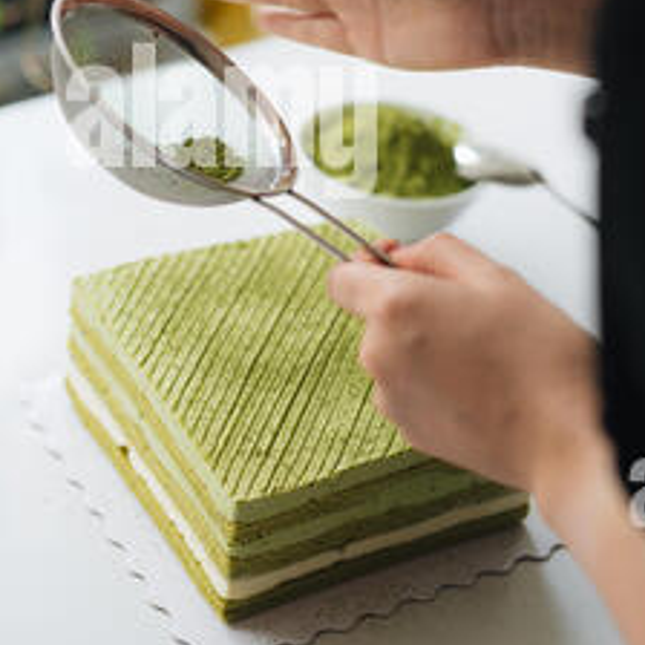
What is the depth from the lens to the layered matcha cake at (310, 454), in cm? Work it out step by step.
Opposite edges: (75, 282), (524, 514)
Actual span across the line of sight: about 28.2 cm
Apparent span = sqrt((524 - 75)^2 + (514 - 282)^2) = 505 px
Focal length: about 1360 px
Depth = focal length * actual span / apparent span = 1360 * 28.2 / 505 = 75.9 cm
